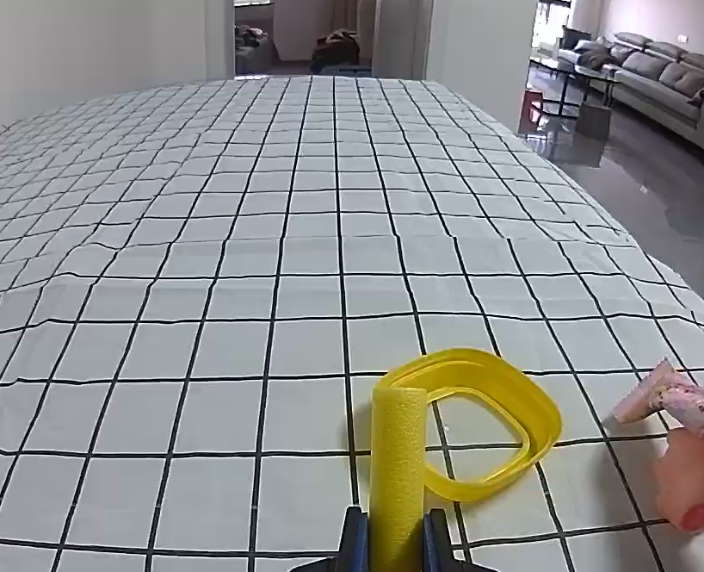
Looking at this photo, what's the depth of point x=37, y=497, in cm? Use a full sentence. Point x=37, y=497 sits 18.1 cm from the camera.
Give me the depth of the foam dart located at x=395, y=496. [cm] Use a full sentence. Seen from the camera, the foam dart located at x=395, y=496 lies at a depth of 10.7 cm.
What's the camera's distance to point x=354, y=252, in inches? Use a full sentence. The camera is separated from point x=354, y=252 by 13.8 in.
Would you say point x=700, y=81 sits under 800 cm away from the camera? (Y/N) Y
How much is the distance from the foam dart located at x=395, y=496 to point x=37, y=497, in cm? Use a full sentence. The estimated distance from point x=37, y=497 to the foam dart located at x=395, y=496 is 16.6 cm.
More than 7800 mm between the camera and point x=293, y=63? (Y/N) N
